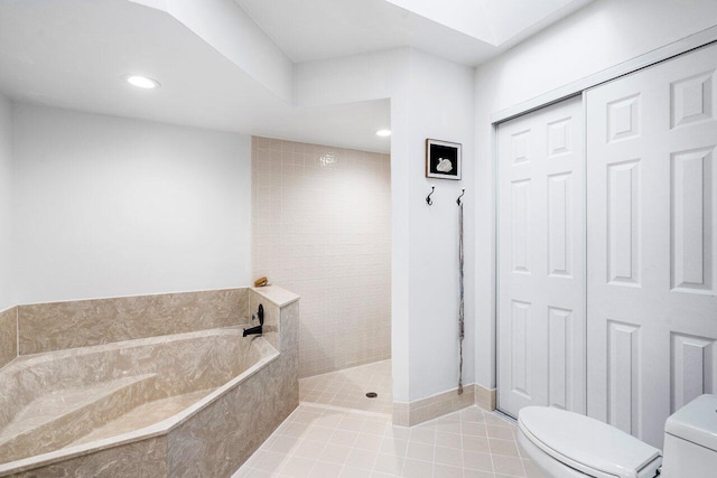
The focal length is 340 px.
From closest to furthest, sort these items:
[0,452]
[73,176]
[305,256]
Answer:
[0,452], [73,176], [305,256]

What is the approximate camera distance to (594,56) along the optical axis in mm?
1756

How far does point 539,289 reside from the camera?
2.08 m

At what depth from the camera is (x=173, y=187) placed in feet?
8.84

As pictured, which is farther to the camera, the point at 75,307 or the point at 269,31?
the point at 75,307

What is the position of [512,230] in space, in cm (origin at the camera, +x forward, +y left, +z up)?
(223, -103, 6)

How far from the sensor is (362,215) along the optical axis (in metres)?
3.40

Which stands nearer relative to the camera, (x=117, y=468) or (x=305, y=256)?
(x=117, y=468)

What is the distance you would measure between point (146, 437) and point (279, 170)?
2.26 metres

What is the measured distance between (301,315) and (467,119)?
2.17 metres

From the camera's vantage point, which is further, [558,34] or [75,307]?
[75,307]

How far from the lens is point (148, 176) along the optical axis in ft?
8.54

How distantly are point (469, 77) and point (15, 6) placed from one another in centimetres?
242

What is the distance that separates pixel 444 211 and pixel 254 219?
1677mm

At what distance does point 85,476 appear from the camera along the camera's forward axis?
1229 millimetres

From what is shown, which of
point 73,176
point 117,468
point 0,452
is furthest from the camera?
point 73,176

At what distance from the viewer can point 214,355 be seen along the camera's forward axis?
2.64 meters

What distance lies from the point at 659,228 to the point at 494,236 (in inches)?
35.8

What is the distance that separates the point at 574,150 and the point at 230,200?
2553mm

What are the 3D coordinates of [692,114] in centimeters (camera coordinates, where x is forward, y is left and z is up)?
(144, -144, 53)

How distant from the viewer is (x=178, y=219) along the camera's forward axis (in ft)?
8.93

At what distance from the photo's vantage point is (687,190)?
1.46m

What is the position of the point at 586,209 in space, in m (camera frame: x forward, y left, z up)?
(1.82, -1.24, 0.16)
